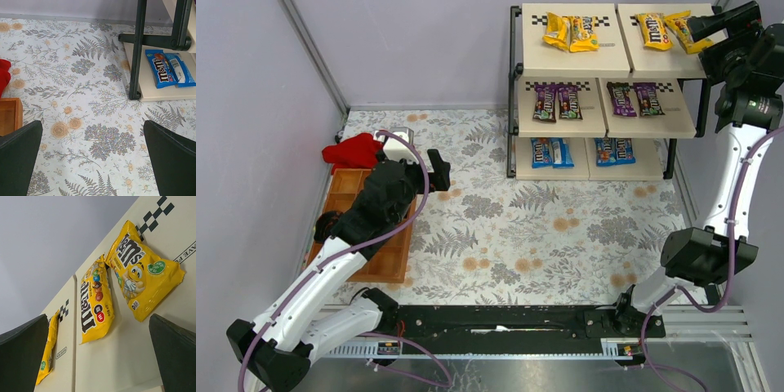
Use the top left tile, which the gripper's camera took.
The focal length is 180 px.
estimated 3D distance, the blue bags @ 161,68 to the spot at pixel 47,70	13 in
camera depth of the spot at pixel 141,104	20 in
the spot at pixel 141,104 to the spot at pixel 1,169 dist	18 in
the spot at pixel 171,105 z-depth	20 in
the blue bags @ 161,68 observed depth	20 in
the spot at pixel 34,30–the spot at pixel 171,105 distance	18 in
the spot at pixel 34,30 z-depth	21 in
